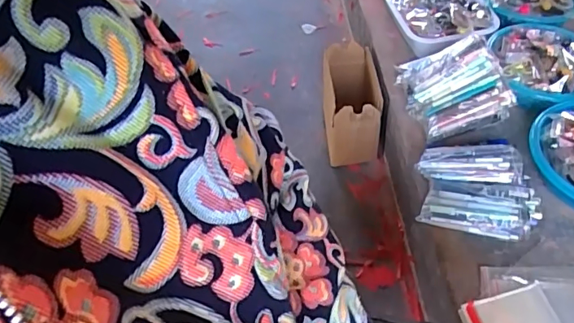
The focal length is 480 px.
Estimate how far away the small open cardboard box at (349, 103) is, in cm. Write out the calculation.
Edges: (345, 42), (358, 164)
Physical span ≈ 28.9 cm
Span in pixels = sqrt((358 - 345)^2 + (164 - 42)^2) = 123 px
Distance = focal length * physical span / span in pixels = 480 * 28.9 / 123 = 112.8 cm
